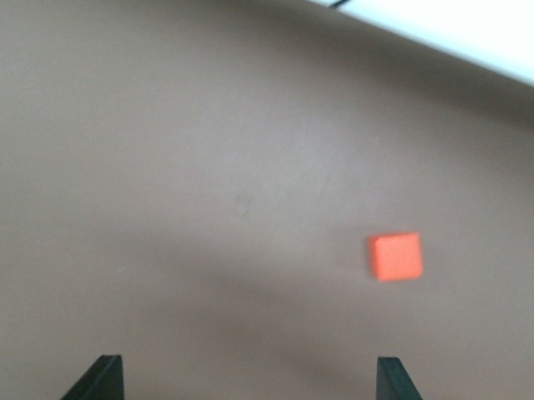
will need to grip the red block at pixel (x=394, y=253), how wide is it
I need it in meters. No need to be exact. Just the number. 0.06
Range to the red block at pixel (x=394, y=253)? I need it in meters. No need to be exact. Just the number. 0.51
